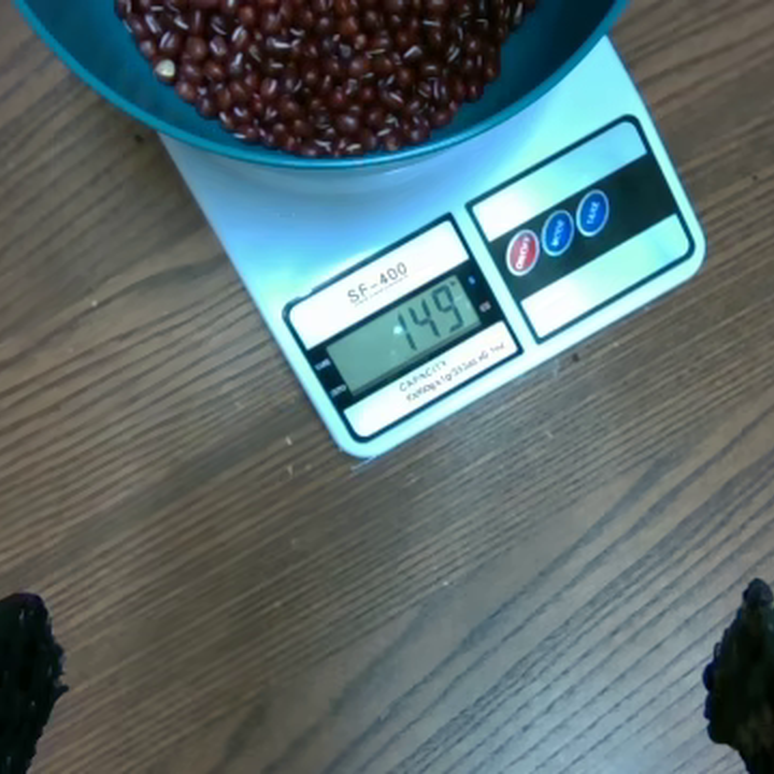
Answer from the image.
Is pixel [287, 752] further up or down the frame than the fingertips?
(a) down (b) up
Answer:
a
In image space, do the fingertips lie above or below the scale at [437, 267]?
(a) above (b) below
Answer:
b
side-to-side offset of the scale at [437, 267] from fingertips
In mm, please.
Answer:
13 mm right
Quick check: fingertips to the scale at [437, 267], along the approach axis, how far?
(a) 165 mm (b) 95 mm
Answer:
a
